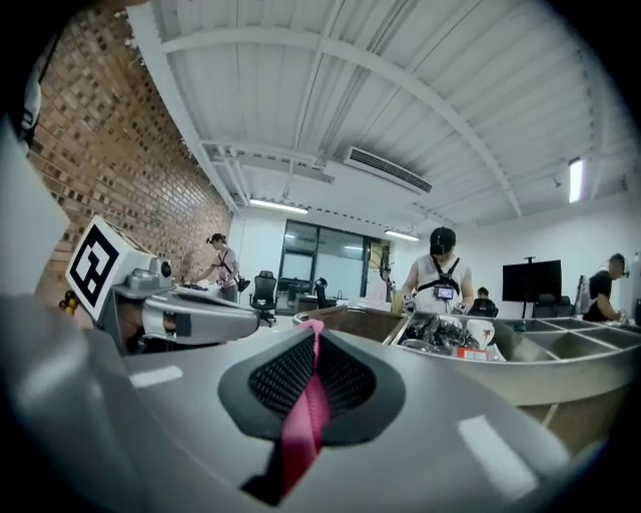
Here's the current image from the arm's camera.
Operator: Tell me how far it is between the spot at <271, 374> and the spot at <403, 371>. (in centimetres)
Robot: about 6.3 centimetres
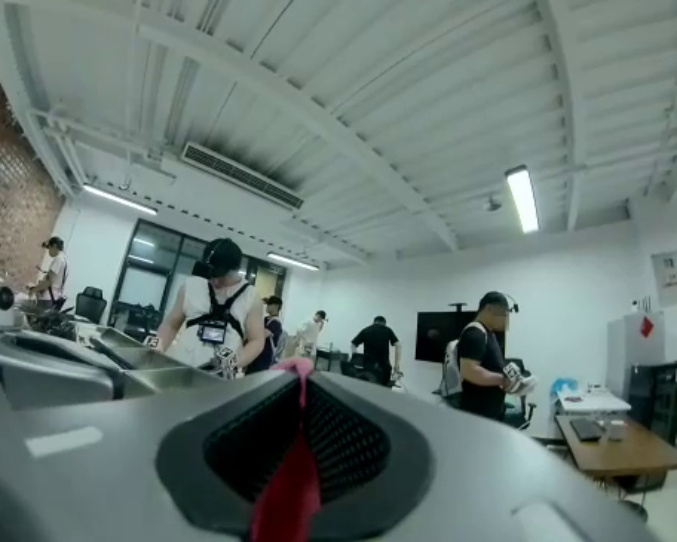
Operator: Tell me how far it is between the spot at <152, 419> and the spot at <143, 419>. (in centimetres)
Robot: about 0.3 centimetres
